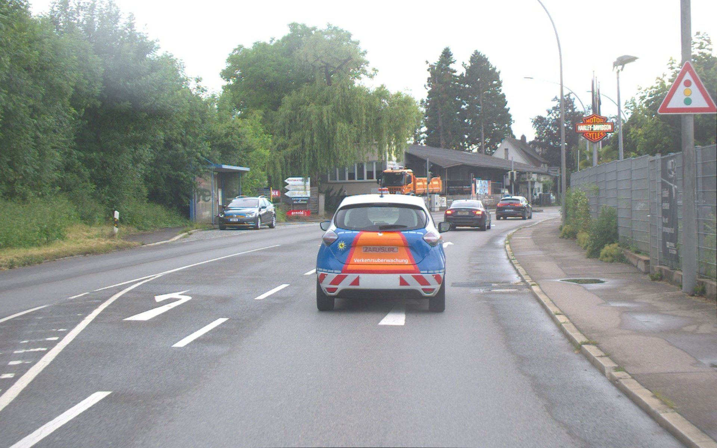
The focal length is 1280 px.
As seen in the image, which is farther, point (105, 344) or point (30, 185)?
point (30, 185)

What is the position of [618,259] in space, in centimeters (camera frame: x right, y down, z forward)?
(552, 84, 2692)

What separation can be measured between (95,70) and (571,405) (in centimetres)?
3823

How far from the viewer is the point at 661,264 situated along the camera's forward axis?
2342 cm

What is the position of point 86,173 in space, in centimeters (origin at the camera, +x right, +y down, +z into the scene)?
(-959, -162, 4553)

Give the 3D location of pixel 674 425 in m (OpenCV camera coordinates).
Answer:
(2.07, 1.33, 8.30)

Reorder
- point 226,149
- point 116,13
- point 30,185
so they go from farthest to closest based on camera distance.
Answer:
1. point 226,149
2. point 116,13
3. point 30,185

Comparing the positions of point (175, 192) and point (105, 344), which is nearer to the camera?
point (105, 344)

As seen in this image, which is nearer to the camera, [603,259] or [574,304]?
[574,304]

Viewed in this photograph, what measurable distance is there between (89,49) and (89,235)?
9266mm

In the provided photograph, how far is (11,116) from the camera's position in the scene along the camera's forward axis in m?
34.3

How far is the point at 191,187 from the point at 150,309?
4335cm

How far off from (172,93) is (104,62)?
4377 mm

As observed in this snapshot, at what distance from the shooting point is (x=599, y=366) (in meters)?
11.6

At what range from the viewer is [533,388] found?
10276 millimetres

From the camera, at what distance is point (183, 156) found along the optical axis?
59.3 metres

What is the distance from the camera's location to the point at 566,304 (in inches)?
679

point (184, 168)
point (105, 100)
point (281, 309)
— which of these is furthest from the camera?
point (184, 168)

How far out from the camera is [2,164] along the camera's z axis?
37417 mm

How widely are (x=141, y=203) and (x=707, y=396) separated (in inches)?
1636

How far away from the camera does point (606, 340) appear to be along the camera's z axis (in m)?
13.1

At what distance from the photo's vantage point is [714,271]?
18.2m

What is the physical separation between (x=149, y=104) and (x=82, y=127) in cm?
476
